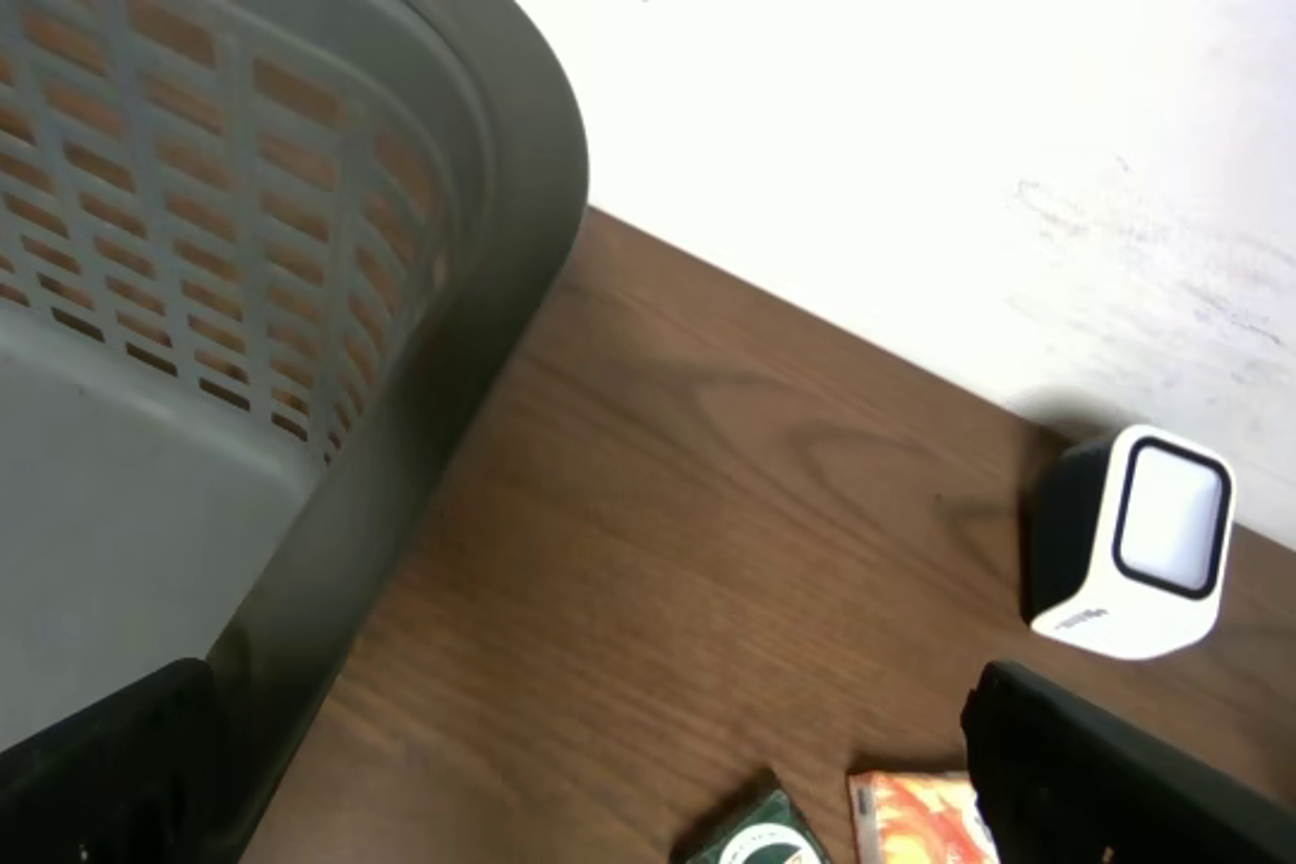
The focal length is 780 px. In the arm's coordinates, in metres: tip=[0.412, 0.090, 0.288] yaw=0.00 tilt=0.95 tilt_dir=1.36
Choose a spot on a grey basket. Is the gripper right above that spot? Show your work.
Grey basket: pixel (198, 217)
Going straight down, the gripper lands at: (388, 789)
Error right in the picture ≈ -0.095 m
Error up in the picture ≈ 0.167 m
Picture right, in the arm's axes = (cos(yaw), sin(yaw)) = (cos(0.00), sin(0.00)) = (1.000, 0.000)
Picture up, in the arm's axes = (-sin(yaw), cos(yaw)) = (0.000, 1.000)
Move = error right × picture right + error up × picture up = -0.095 × (1.000, 0.000) + 0.167 × (0.000, 1.000) = (-0.095, 0.167) m
New position = tip + move = (0.412, 0.090) + (-0.095, 0.167) = (0.317, 0.257) m
Length of the move = √((-0.095)² + 0.167²) = 0.192 m
Lined up (within 0.02 m)? 0.192 ≥ 0.02, so no
